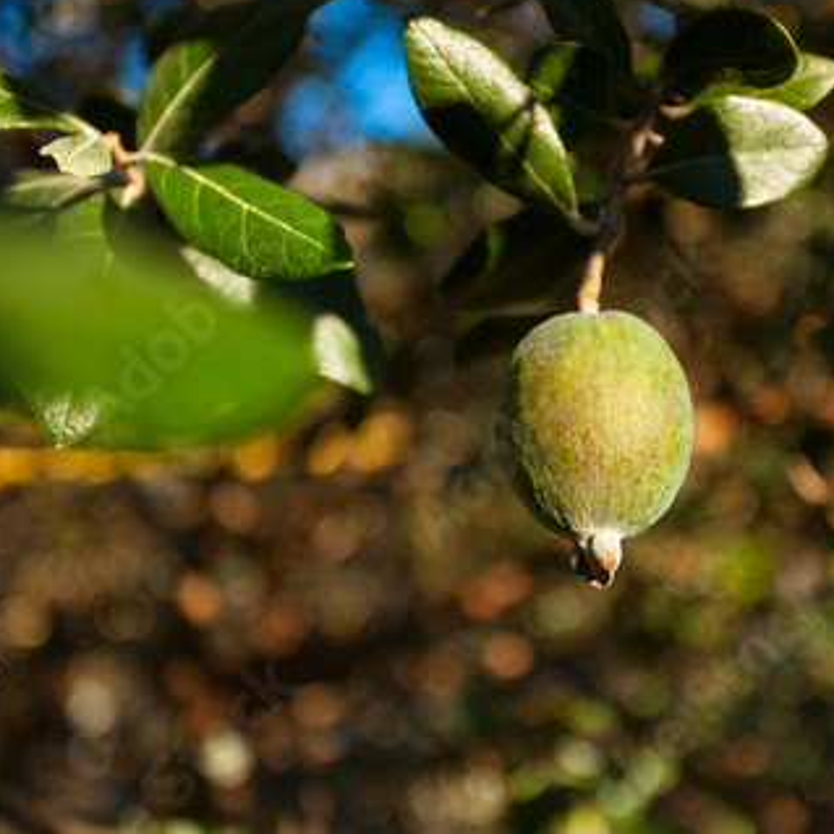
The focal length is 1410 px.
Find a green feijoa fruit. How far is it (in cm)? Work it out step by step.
Position in the image: (594, 432)
Opposite edges: (592, 315), (602, 586)
Size in pixels = √((602 − 592)² + (586 − 315)²) = 271 px
Actual size ≈ 5.3 cm
Distance = focal length × actual size ÷ size in pixels = 1410 × 5.3 ÷ 271 = 27.6 cm
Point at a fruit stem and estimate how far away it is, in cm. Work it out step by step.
Position in the image: (618, 194)
Opposite edges: (581, 309), (662, 69)
Size in pixels = √((662 − 581)² + (309 − 69)²) = 253 px
Actual size ≈ 5.6 cm
Distance = focal length × actual size ÷ size in pixels = 1410 × 5.6 ÷ 253 = 31.2 cm
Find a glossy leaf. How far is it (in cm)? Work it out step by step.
Position in the image: (247, 220)
Opposite edges: (147, 176), (349, 265)
Size in pixels = √((349 − 147)² + (265 − 176)²) = 221 px
Actual size ≈ 4.4 cm
Distance = focal length × actual size ÷ size in pixels = 1410 × 4.4 ÷ 221 = 28.1 cm
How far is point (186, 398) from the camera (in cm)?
14.9
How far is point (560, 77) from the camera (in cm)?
30.3
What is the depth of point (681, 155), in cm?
30.3
